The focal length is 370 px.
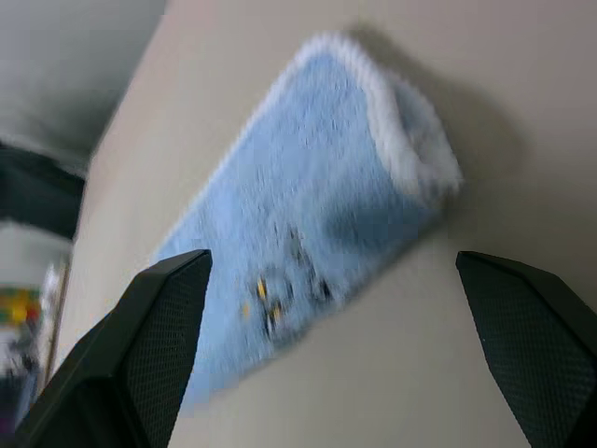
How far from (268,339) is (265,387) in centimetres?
2.3

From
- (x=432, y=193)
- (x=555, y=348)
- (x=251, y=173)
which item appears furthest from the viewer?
(x=251, y=173)

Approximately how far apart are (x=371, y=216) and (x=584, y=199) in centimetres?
5.2

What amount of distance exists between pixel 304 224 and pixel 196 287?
0.185ft

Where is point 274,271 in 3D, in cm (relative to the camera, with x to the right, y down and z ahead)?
(-0.8, 1.9, 15.2)

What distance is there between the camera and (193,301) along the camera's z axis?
8.9 cm

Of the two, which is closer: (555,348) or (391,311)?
(555,348)

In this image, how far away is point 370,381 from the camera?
0.119 m

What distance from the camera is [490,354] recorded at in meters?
0.086

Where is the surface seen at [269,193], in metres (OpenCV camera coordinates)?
(-0.011, -0.013, 0.162)

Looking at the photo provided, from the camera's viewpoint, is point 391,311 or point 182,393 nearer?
point 182,393

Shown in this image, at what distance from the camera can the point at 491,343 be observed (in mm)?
85

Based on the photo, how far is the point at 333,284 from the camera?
0.128m

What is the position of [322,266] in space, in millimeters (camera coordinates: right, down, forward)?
(10, 15, 131)

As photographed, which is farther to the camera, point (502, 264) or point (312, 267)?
point (312, 267)

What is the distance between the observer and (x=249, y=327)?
161 millimetres

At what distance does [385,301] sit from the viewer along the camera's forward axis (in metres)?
0.117

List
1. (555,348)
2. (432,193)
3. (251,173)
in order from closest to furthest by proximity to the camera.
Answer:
(555,348) < (432,193) < (251,173)

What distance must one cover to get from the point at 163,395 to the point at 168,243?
196mm

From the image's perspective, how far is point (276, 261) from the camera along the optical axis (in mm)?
151

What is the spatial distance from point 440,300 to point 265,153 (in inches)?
4.05

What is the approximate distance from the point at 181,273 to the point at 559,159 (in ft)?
0.308

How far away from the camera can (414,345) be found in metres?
0.110
